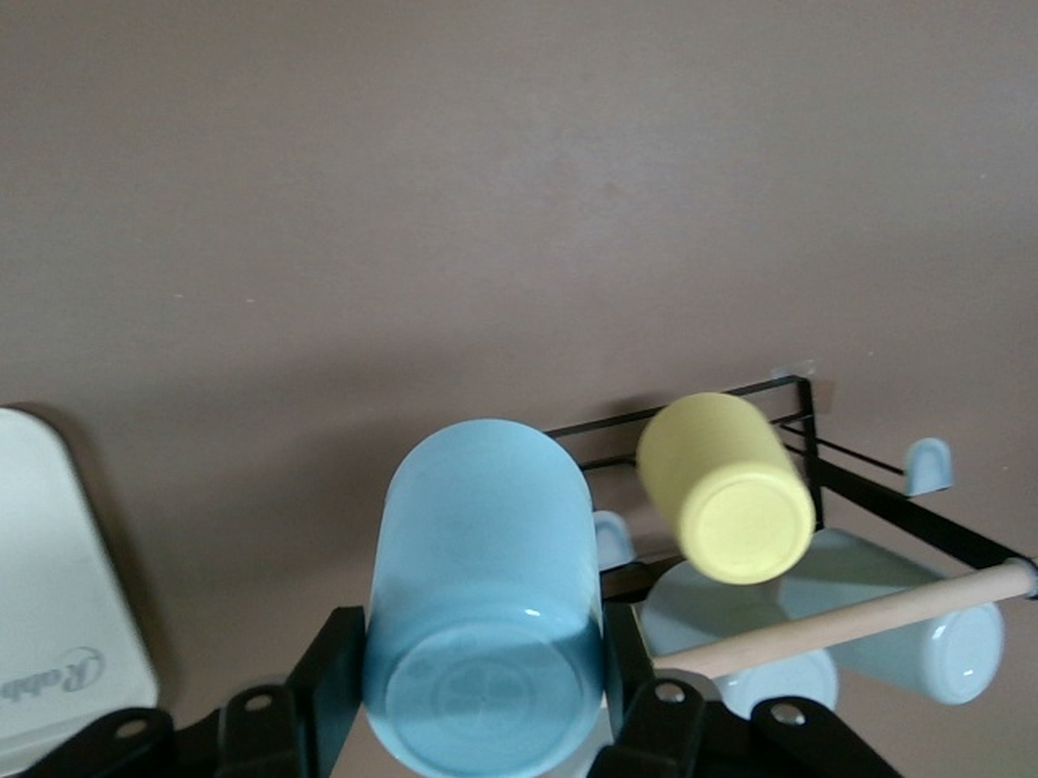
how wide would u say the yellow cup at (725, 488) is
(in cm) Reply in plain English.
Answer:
Width-wise, the yellow cup at (725, 488) comes in at 6.3cm.
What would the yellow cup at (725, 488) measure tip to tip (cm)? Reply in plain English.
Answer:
The longest visible dimension of the yellow cup at (725, 488) is 9.5cm.
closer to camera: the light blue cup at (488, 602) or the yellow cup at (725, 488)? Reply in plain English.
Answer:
Of the light blue cup at (488, 602) and the yellow cup at (725, 488), the camera is closer to the light blue cup.
